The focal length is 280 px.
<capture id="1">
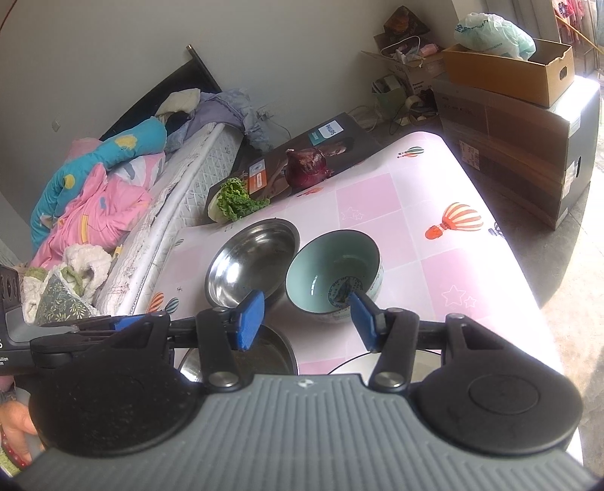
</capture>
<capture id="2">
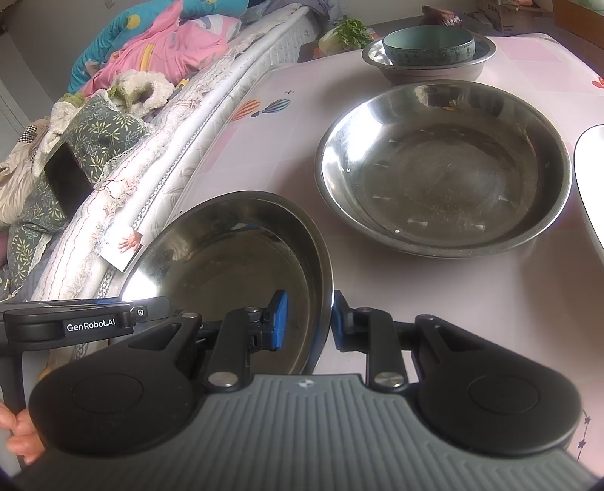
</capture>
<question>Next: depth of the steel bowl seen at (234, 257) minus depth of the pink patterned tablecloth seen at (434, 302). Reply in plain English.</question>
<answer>Depth difference is 5.0 cm.</answer>
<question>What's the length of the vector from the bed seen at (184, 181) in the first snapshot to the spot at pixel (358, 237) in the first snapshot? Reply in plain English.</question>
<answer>Best guess: 87.3 cm.</answer>
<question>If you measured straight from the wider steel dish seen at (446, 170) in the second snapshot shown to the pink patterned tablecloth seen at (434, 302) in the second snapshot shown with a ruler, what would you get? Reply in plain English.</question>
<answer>It comes to 11.0 cm.</answer>
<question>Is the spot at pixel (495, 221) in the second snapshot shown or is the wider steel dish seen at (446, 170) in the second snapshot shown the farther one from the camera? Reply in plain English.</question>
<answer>I think the wider steel dish seen at (446, 170) in the second snapshot shown.</answer>
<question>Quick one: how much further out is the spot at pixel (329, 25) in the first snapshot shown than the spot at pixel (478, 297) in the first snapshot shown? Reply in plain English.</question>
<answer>113.1 cm behind.</answer>
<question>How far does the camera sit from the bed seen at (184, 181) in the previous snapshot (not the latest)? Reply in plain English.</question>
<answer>99.7 cm, roughly.</answer>
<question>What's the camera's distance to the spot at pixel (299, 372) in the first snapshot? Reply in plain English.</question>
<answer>I'd say 30.2 cm.</answer>
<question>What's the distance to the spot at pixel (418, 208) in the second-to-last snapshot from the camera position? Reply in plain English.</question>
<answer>The spot at pixel (418, 208) in the second-to-last snapshot sits about 38.5 cm away.</answer>
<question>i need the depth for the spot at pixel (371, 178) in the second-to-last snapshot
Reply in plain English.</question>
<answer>48.3 cm from the camera.</answer>
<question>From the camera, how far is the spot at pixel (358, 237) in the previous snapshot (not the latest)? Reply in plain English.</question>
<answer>That's 32.5 cm.</answer>
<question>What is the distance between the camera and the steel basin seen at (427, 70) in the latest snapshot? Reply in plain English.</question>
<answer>23.1 cm.</answer>
